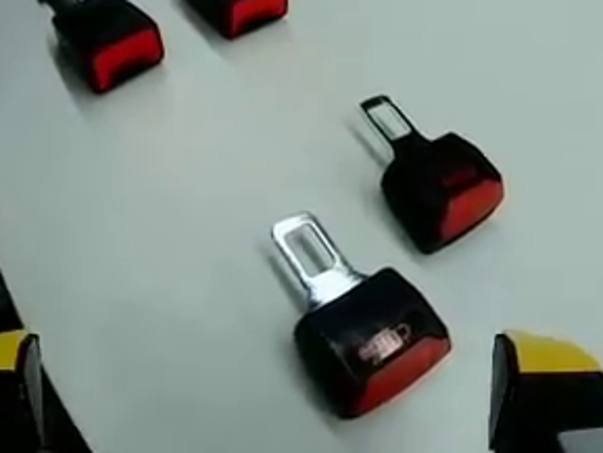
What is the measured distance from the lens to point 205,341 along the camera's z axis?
0.181 m

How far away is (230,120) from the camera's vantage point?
241 millimetres

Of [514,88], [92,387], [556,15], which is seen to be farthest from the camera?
[556,15]

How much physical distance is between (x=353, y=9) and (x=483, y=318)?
0.803 ft

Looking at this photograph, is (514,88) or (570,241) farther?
(514,88)

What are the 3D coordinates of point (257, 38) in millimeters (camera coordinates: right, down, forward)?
(-28, -127, 280)

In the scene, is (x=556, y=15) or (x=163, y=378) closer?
(x=163, y=378)

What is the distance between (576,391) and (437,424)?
10.6 centimetres

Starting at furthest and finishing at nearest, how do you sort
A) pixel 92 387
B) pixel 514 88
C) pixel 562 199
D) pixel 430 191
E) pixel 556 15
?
1. pixel 556 15
2. pixel 514 88
3. pixel 562 199
4. pixel 430 191
5. pixel 92 387

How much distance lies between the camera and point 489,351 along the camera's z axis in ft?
0.645

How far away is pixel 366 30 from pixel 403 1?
0.066 m

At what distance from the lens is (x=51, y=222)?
193 millimetres

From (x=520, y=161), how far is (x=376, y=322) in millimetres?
161

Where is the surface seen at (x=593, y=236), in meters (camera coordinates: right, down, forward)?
(0.188, 0.014, 0.240)

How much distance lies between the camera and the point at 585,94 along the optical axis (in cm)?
31.5

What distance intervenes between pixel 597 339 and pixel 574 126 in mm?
167

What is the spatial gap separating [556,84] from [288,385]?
31.1 cm

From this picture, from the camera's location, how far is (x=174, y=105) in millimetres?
241

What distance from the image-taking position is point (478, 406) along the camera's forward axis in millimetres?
183

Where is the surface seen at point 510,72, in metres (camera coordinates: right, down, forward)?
(0.169, -0.114, 0.309)

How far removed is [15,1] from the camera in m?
0.268

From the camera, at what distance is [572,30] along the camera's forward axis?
14.55 inches

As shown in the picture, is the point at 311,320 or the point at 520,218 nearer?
the point at 311,320
